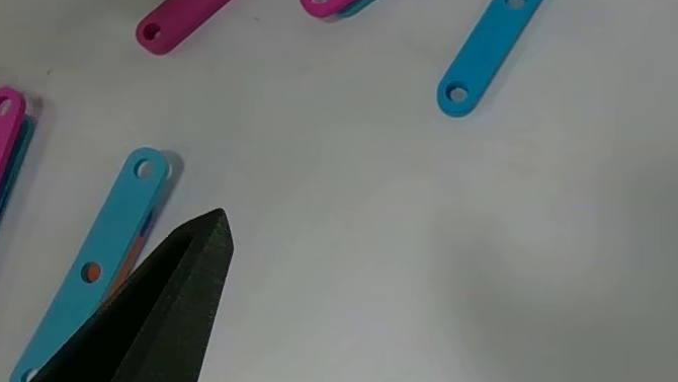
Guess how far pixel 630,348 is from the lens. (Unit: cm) 23.9 centimetres
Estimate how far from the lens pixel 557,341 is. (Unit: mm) 248 millimetres
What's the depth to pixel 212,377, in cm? 28.0 centimetres
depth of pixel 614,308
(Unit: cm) 24.6 centimetres
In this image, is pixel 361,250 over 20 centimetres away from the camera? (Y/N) Y
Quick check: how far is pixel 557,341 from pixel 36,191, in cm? 24.7 centimetres
